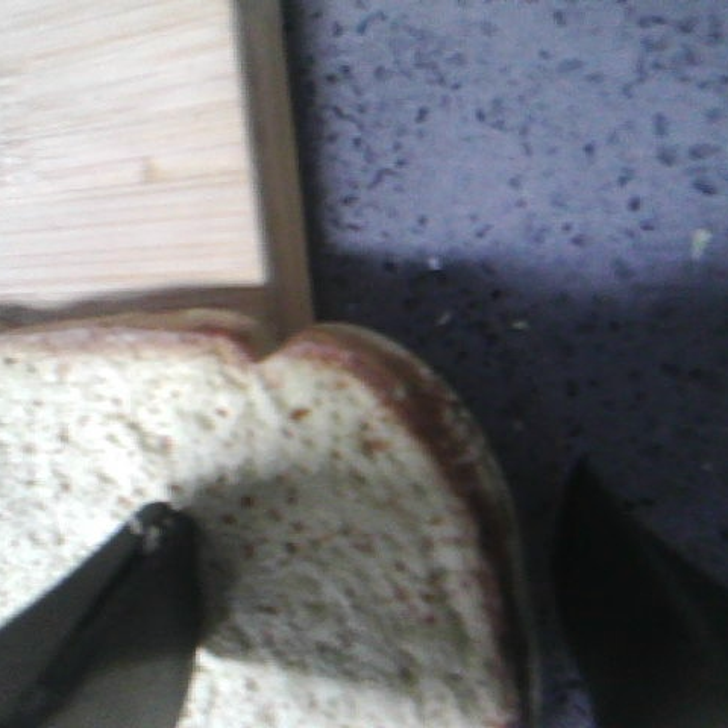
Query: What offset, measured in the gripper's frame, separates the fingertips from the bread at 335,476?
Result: The move is 0.6cm left, 1.4cm up and 0.1cm back.
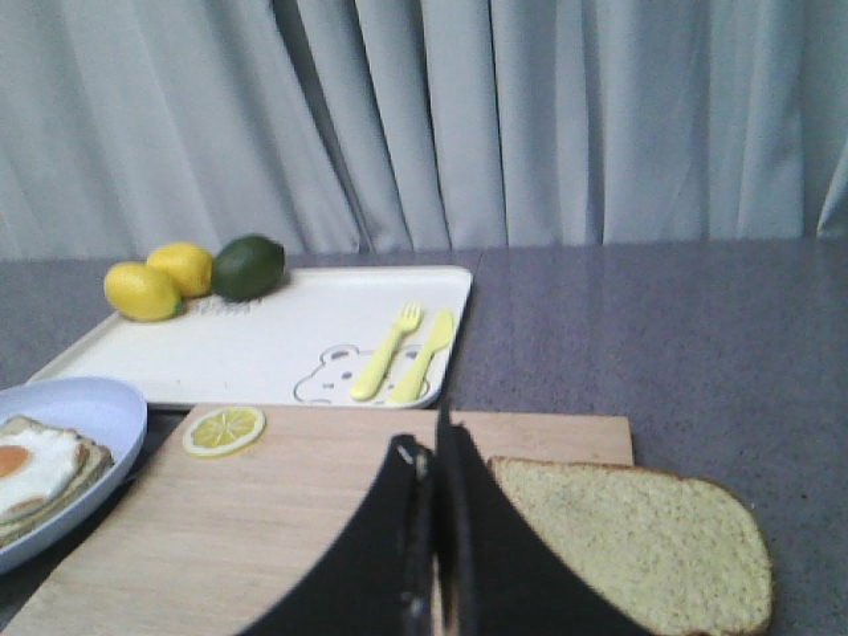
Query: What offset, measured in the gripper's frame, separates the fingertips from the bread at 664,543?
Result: The move is 12.0cm right, 16.1cm down and 17.3cm forward.
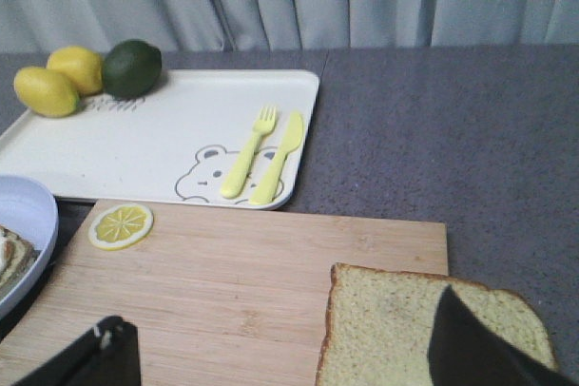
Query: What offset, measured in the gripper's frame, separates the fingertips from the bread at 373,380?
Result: The move is 6.0cm right, 13.1cm down and 14.6cm forward.
